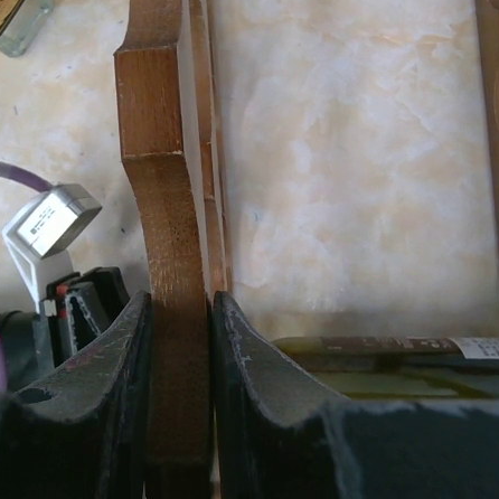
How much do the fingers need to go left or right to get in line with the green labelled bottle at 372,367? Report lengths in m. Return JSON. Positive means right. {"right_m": 0.09}
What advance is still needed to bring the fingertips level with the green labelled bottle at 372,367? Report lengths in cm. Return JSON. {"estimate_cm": 2}
